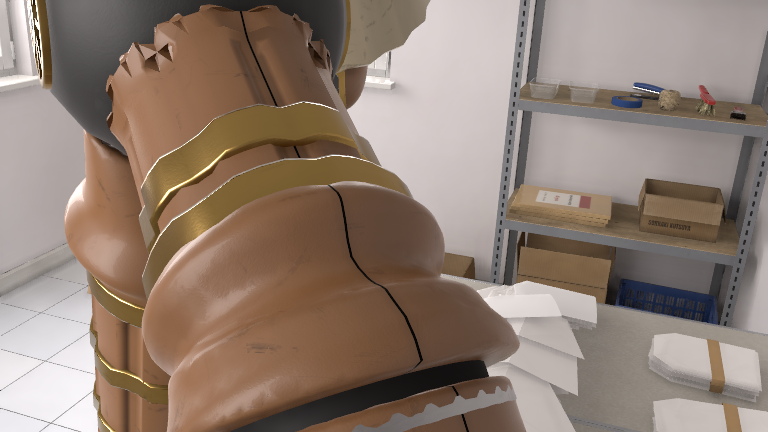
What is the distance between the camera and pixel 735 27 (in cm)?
291.2

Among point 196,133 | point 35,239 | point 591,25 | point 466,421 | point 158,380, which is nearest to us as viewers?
point 466,421

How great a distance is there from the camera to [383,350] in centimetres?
16.5

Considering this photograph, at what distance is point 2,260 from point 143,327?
3652 millimetres

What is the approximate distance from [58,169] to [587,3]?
104.31 inches

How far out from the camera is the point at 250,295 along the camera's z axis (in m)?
0.189

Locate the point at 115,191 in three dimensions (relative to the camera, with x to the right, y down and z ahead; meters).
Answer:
(-0.116, -0.011, 0.317)

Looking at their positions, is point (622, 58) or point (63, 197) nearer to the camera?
point (622, 58)

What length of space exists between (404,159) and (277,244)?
338.6cm

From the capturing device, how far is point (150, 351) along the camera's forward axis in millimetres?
214

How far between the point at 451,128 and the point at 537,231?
725mm

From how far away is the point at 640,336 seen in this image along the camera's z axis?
1920 mm

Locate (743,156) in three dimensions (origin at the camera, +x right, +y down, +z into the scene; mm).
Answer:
(1501, -248, 3047)

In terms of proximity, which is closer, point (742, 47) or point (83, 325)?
point (742, 47)

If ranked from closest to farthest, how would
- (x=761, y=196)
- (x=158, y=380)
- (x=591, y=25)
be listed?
1. (x=158, y=380)
2. (x=761, y=196)
3. (x=591, y=25)

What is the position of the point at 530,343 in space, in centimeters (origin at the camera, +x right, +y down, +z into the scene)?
(32.2, 28.0, 160.6)

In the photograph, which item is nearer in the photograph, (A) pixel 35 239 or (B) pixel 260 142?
(B) pixel 260 142

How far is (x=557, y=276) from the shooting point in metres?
3.095

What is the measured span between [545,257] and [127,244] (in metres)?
2.864

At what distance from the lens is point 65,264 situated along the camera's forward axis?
12.451 feet

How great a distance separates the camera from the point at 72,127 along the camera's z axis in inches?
146.54

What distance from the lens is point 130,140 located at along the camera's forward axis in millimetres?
259

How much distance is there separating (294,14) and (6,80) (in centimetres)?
351.0
